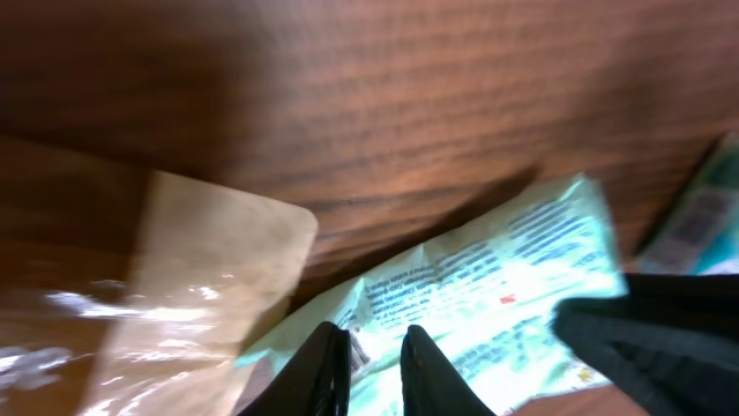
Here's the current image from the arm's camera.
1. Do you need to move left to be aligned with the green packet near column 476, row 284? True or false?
false
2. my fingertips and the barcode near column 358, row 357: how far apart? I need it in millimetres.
24
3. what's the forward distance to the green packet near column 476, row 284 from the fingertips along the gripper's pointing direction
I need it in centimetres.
2.3
